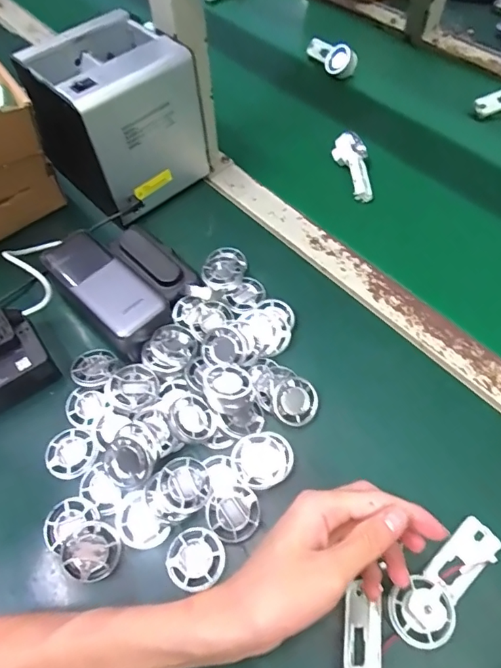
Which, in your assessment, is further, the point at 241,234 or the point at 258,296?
the point at 241,234

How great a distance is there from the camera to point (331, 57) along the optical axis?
0.67m

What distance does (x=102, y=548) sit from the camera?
13.33 inches

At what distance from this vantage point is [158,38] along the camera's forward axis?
17.14 inches

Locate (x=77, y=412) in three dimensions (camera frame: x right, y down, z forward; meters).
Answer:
(-0.143, 0.065, 0.400)

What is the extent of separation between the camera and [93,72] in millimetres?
421

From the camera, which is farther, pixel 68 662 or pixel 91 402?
pixel 91 402

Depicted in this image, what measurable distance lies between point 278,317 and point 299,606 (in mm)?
241

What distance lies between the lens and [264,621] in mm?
245

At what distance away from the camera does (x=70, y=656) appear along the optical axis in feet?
0.88

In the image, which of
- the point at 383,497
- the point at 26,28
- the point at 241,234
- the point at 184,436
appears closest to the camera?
the point at 383,497

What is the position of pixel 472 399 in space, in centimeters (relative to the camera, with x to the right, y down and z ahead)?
(18.8, 5.5, 40.4)

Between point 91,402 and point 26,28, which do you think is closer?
point 91,402

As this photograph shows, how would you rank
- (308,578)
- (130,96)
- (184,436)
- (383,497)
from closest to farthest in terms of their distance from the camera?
(308,578)
(383,497)
(184,436)
(130,96)

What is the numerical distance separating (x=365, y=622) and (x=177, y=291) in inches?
11.80

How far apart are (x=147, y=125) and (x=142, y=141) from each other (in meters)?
0.02

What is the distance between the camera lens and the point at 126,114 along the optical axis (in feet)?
1.39

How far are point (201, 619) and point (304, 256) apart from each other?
34.0 cm

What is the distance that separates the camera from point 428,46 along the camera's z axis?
705 millimetres

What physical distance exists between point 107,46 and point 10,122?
0.449ft

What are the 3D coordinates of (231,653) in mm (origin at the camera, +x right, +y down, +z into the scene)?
(-10, 166, 253)

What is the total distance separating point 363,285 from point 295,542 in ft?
0.90

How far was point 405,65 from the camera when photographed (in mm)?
707
